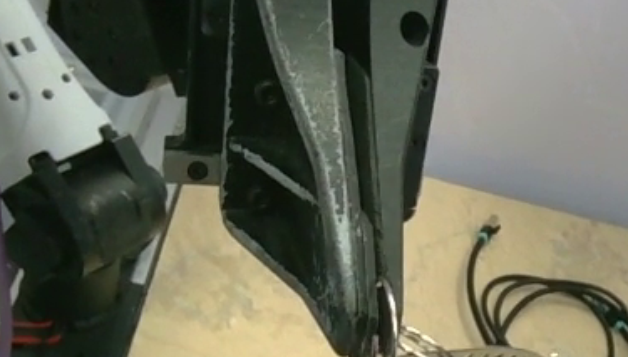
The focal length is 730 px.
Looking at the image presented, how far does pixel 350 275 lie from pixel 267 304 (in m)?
0.460

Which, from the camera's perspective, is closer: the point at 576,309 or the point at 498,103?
the point at 576,309

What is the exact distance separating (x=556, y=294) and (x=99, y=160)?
449mm

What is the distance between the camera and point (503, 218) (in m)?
0.759

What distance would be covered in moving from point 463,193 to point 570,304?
167 millimetres

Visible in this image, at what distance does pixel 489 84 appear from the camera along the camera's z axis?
0.739 metres

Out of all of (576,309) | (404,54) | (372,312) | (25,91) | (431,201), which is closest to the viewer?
(372,312)

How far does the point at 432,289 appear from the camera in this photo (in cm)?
65.8

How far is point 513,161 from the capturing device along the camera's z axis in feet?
2.605

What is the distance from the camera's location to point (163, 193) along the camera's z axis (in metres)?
0.491

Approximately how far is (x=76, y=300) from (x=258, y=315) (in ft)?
0.473

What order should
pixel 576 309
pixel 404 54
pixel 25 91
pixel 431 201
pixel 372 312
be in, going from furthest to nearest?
pixel 431 201, pixel 576 309, pixel 25 91, pixel 404 54, pixel 372 312

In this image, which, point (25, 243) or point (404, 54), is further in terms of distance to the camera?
point (25, 243)

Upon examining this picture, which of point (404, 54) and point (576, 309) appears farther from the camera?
point (576, 309)

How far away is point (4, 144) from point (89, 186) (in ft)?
0.169

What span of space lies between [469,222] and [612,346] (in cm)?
18.9

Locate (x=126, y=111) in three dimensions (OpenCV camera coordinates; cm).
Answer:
(-17.6, -6.2, 73.6)

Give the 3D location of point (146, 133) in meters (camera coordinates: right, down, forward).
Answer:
(-0.155, -0.040, 0.722)

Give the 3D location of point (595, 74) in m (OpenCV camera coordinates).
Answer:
(0.284, -0.105, 0.719)

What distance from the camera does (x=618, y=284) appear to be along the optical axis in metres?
0.724

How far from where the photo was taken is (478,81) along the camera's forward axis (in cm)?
73.7

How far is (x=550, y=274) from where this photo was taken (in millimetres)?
711

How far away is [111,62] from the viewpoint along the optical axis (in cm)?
33.2
